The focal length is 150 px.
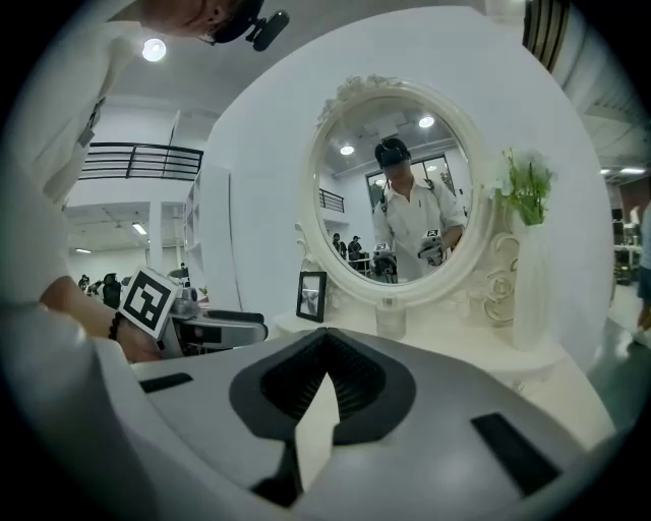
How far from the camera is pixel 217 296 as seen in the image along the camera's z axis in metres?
1.062

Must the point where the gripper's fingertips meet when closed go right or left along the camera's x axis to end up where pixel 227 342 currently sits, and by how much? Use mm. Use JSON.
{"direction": "left", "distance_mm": 112}

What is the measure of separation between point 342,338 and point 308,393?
4.4 cm

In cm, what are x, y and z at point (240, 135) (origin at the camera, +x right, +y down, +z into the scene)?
(-77.0, -105.8, 104.6)

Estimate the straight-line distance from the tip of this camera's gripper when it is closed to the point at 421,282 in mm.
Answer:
322

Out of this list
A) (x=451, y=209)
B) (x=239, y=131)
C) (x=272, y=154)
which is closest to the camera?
(x=451, y=209)

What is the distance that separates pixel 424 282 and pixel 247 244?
102.6 cm

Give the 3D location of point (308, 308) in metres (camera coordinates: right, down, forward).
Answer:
(-0.062, 0.175, 0.485)

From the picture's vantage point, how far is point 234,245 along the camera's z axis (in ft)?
3.823

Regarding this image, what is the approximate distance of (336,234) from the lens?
52.0 cm

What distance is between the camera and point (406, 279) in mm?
385

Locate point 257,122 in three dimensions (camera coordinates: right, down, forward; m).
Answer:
(-0.497, -0.945, 0.833)

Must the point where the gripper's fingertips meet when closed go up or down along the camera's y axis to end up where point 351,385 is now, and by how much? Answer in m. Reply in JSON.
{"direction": "down", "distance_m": 0.024}

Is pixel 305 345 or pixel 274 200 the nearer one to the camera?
pixel 305 345

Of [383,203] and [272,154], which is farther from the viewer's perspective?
[272,154]

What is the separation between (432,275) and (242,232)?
1140 mm

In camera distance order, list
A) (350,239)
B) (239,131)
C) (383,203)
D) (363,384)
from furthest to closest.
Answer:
(239,131) → (350,239) → (383,203) → (363,384)

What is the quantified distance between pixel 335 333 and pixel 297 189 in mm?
604

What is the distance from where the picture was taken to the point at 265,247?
0.806 m

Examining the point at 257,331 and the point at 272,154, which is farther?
the point at 272,154

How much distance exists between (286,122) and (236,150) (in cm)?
80.5

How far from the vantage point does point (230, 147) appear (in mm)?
1222

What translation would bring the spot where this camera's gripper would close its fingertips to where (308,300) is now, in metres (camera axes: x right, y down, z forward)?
(-0.056, 0.096, 0.387)

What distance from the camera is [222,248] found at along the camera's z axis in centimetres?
112.7

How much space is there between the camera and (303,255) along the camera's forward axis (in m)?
0.572

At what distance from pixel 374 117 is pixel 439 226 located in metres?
0.392

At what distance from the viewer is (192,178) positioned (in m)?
2.517
